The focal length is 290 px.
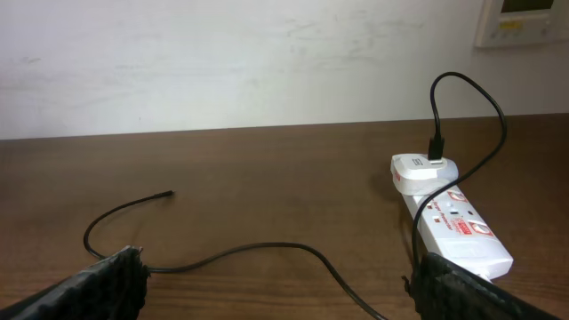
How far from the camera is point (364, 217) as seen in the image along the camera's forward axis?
35.6 cm

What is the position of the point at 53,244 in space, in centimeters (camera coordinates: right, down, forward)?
(-28.5, 10.6, 35.6)

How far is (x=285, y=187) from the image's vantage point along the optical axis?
16.79 inches

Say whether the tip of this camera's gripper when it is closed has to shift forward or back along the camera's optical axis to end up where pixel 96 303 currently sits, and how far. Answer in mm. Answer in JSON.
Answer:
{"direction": "back", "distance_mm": 22}

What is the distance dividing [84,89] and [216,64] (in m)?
0.30

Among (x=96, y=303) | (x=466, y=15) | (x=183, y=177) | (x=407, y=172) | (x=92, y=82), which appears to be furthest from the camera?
(x=92, y=82)

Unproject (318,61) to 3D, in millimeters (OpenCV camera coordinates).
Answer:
(71, -188, 556)

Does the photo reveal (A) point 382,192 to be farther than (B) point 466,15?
No

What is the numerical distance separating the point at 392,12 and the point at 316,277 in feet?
1.53

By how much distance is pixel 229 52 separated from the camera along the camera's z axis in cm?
55.6

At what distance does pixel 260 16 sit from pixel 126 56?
0.28m

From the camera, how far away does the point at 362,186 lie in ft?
1.35

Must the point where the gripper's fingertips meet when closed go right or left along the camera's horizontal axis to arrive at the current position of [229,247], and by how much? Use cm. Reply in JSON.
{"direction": "left", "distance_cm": 5.9}

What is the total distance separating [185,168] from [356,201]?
0.954ft

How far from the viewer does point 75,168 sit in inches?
20.79

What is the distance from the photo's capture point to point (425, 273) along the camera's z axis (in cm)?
9.0

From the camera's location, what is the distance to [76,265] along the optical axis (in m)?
0.32

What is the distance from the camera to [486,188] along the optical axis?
0.39 m

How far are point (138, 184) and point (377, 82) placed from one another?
47.5cm

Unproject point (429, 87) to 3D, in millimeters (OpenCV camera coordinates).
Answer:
(294, -143, 571)

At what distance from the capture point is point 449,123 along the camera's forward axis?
1.902ft

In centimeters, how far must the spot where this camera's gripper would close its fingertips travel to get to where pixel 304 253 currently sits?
23.0

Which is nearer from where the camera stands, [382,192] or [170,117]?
[382,192]

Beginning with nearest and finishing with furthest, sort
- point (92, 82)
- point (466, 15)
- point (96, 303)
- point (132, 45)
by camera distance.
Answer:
point (96, 303) < point (466, 15) < point (132, 45) < point (92, 82)

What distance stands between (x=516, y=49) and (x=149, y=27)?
683 mm

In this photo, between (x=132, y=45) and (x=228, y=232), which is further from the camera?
(x=132, y=45)

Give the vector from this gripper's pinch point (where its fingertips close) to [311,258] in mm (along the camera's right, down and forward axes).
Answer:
(32, 71, 213)
